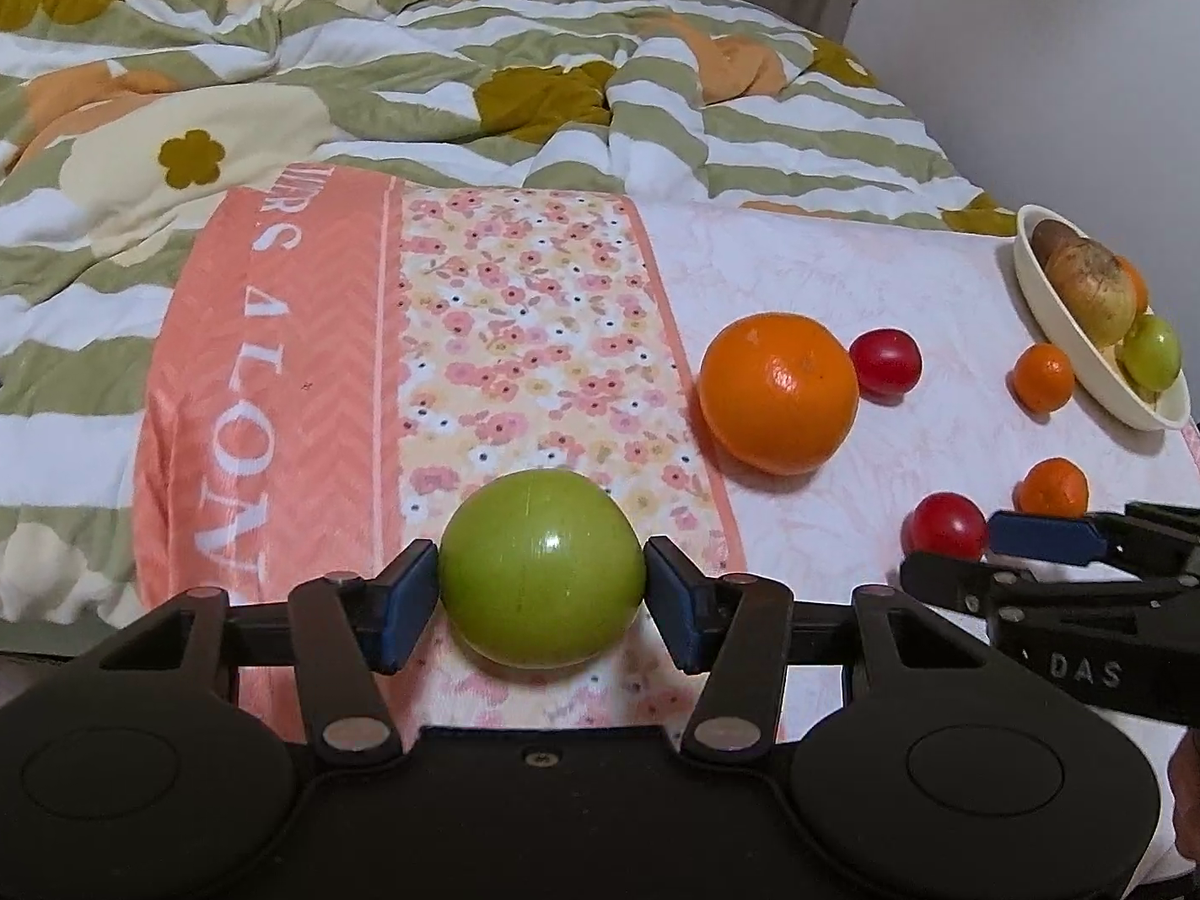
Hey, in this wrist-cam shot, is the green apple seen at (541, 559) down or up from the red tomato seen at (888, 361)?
Down

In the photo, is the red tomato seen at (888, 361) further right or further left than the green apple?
Right

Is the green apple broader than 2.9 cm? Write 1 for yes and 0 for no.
1

